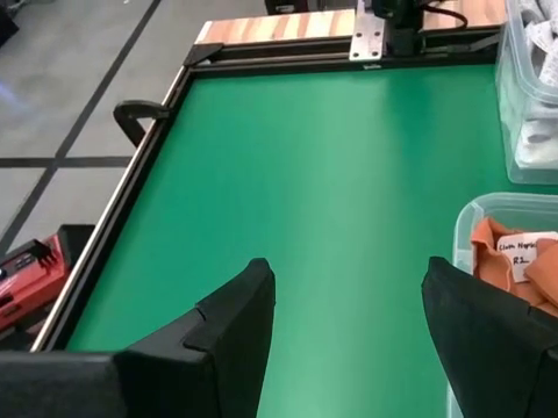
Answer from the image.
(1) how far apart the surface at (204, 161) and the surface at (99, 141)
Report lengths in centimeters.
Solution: Close to 180.8 cm.
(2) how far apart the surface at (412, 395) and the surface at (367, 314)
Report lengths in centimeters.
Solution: Close to 8.5 cm.
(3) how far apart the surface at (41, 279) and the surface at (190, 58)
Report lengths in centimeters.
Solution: Close to 81.3 cm.
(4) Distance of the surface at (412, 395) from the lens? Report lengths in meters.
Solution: 0.327 m from the camera.
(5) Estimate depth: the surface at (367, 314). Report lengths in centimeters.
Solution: 38.0 cm or so.
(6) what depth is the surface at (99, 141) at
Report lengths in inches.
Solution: 83.8 in.
